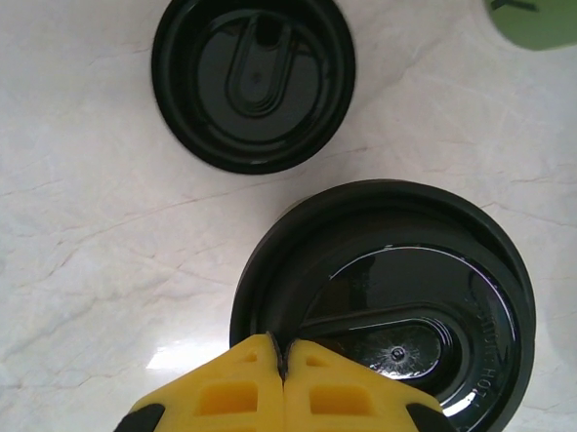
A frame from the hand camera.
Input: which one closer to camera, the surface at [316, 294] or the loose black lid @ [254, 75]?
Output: Looks like the surface at [316, 294].
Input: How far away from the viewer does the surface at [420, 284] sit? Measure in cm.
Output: Its depth is about 9.3 centimetres.
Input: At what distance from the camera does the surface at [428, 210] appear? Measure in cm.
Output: Roughly 10.1 centimetres from the viewpoint.
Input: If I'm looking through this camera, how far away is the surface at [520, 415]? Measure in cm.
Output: That's 24.4 centimetres.
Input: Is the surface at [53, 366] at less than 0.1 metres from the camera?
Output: nope
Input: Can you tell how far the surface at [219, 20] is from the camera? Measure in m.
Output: Approximately 0.175 metres.
